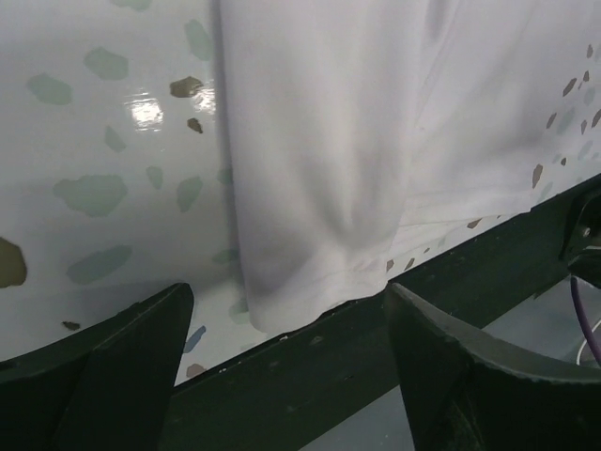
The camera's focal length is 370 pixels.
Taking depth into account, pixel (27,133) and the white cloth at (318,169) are 10 cm apart.
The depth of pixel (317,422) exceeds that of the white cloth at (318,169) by 9 cm.
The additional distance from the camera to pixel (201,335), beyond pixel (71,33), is 7 cm.
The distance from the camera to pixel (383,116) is 16 cm.
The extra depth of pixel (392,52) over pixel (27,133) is 5 cm.
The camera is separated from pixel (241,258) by 16 cm.
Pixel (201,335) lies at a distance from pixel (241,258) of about 4 cm.
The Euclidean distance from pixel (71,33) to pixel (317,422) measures 25 cm.
